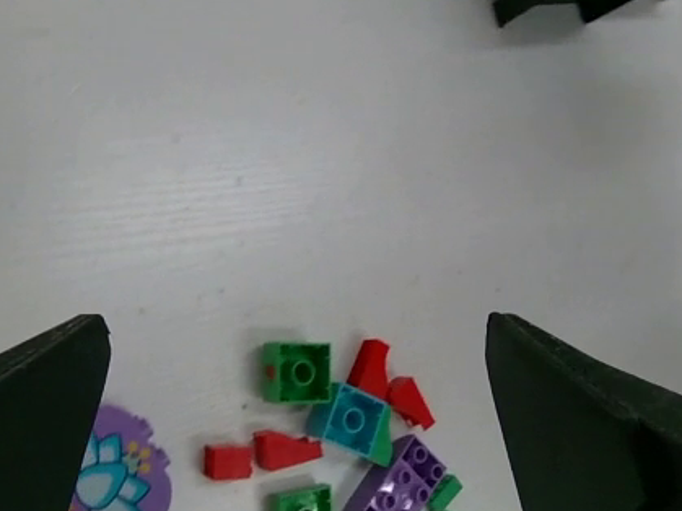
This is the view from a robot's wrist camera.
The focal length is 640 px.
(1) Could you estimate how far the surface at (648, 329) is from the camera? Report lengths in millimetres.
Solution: 514
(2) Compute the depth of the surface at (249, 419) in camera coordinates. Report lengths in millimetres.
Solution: 338
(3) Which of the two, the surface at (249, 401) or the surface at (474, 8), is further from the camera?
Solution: surface at (474, 8)
